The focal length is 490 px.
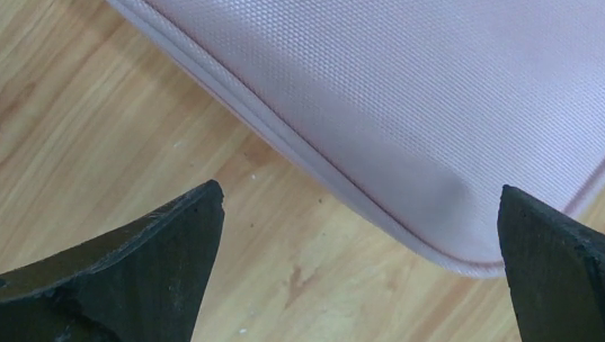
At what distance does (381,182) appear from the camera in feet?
0.525

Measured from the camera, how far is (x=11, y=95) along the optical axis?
24.1 cm

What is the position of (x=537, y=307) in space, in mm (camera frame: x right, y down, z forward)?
(56, 33, 112)

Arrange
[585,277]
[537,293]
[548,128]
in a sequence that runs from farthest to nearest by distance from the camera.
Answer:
[548,128]
[537,293]
[585,277]

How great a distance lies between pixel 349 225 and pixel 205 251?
13.7cm

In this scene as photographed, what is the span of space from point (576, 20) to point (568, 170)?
54 millimetres

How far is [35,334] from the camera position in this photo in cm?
6.9

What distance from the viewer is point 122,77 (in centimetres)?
24.3

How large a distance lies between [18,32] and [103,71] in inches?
1.56

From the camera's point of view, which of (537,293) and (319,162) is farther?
(319,162)

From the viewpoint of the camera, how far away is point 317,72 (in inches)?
5.91

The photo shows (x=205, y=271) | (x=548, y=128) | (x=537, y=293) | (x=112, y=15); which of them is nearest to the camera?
(x=537, y=293)

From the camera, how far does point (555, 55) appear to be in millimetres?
158

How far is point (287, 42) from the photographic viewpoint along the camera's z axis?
0.485ft

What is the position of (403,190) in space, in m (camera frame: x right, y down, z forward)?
(0.034, 0.007, 0.161)

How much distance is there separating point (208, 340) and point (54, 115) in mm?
136

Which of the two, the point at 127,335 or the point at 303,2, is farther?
the point at 303,2

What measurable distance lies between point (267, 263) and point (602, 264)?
198mm

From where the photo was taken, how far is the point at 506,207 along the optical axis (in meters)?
0.136

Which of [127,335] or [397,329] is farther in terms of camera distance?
[397,329]

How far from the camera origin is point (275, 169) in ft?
0.845

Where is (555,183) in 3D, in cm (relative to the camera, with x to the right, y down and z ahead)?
(9.2, 0.5, 16.8)

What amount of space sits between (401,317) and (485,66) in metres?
0.169
